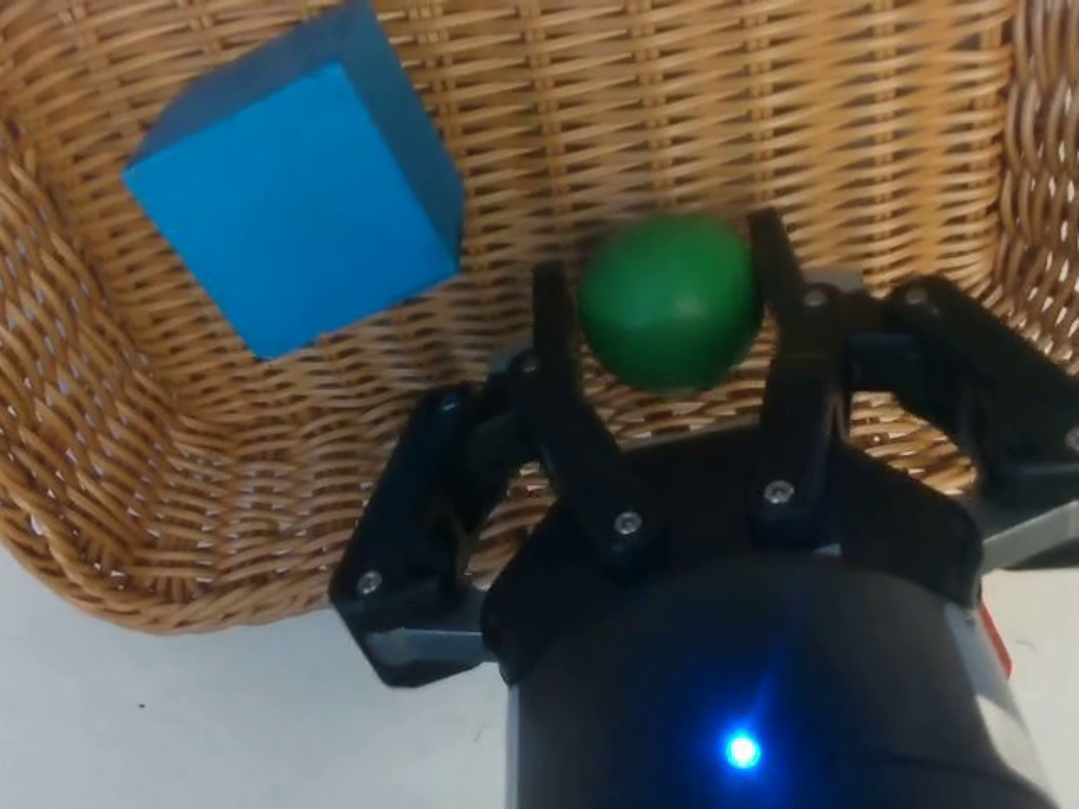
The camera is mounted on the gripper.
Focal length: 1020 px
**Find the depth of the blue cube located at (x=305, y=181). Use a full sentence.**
Relative to the camera, the blue cube located at (x=305, y=181) sits at a depth of 8.0 inches.

